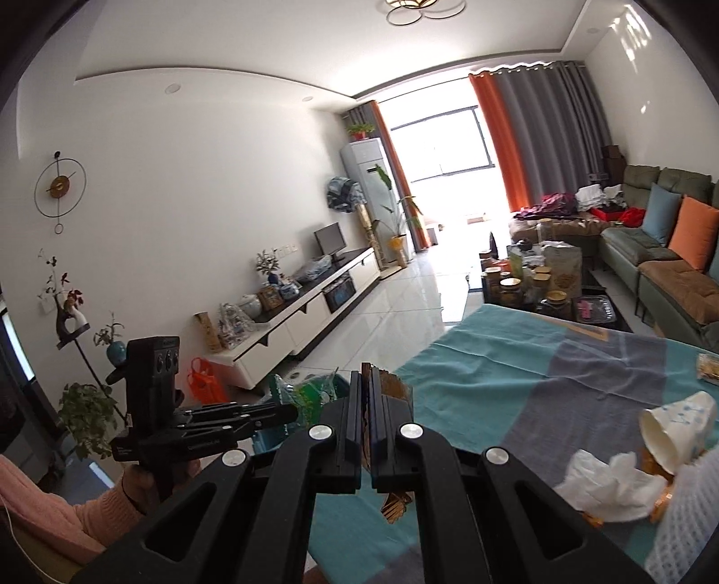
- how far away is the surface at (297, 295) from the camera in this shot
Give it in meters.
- Around 2.158 m
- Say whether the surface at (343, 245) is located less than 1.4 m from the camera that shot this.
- No
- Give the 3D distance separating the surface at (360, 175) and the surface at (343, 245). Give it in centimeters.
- Around 99.4 cm
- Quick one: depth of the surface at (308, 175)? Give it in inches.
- Around 108.6 in
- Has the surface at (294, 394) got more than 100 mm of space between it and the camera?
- Yes
